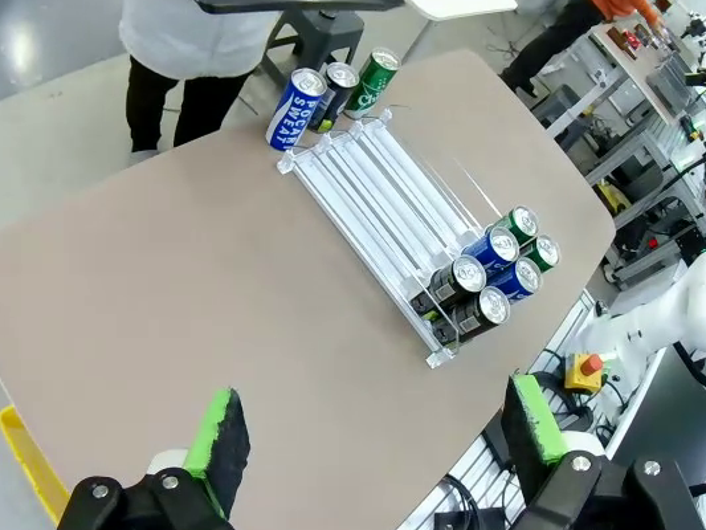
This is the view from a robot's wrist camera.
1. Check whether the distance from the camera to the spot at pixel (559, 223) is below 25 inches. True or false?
False.
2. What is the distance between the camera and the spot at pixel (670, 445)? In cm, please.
Around 96.7 centimeters.
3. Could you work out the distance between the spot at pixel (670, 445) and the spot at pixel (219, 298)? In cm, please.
Around 112.8 centimeters.
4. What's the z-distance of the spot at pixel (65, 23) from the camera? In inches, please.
Around 65.5 inches.
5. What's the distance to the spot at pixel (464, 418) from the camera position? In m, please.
Around 0.663 meters.
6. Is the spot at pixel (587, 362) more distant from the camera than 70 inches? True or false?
False.
